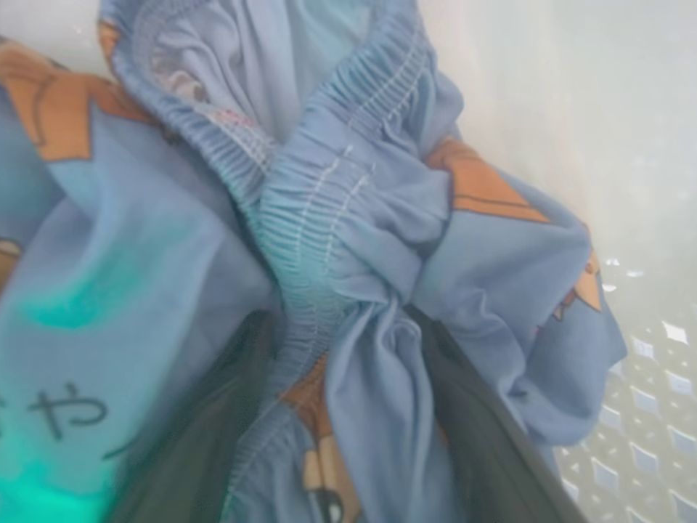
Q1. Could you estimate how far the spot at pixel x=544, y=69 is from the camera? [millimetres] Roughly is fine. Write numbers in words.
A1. One hundred seventy-eight millimetres

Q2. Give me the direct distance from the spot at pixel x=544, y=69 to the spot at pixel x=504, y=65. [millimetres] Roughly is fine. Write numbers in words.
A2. Twenty millimetres

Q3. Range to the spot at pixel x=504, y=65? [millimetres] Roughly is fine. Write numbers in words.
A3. One hundred seventy-eight millimetres

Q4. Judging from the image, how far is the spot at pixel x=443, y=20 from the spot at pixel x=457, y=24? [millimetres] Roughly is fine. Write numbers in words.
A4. Seven millimetres

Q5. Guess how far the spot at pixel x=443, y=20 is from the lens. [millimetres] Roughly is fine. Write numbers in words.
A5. One hundred seventy-three millimetres

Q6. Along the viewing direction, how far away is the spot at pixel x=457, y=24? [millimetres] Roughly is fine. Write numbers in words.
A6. One hundred seventy-three millimetres

